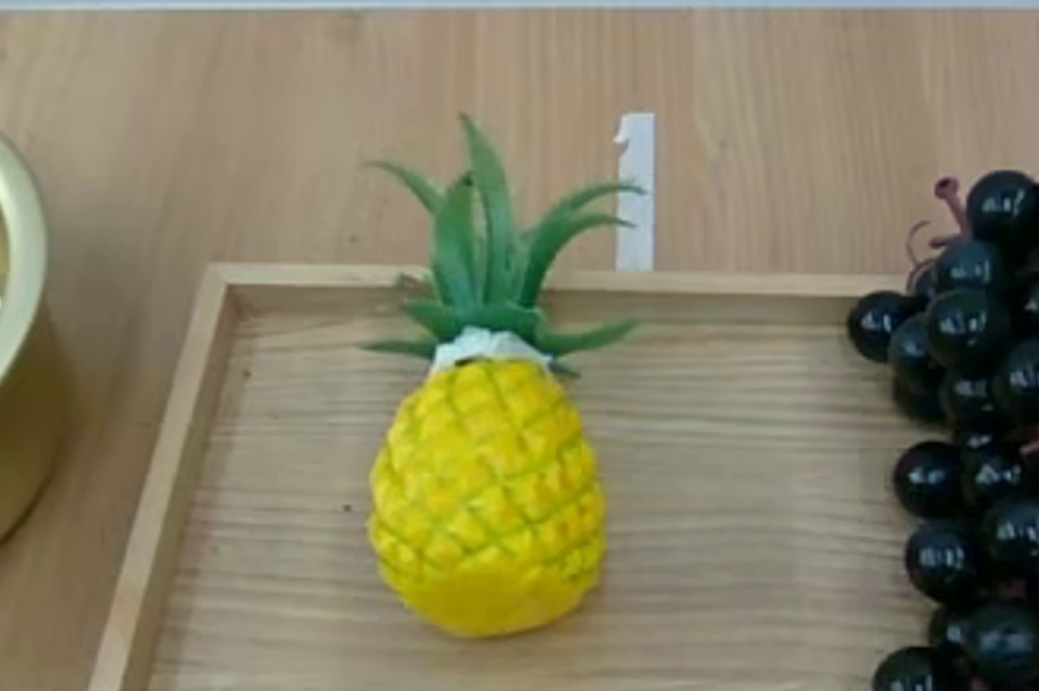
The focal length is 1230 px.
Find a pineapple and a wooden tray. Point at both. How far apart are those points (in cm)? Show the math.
Pineapple: at (491, 509), depth ≈ 28.0 cm
Wooden tray: at (273, 683), depth ≈ 31.8 cm
Difference in the image plane ≈ 7.7 cm
Depth difference = 31.8 − 28.0 = 3.8 cm
Straight-line distance = √(difference in the image plane² + depth difference²) = √(7.7² + 3.8²) = 8.6 cm
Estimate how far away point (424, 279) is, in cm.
36.8
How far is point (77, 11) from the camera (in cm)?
47.4
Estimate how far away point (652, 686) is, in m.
0.316
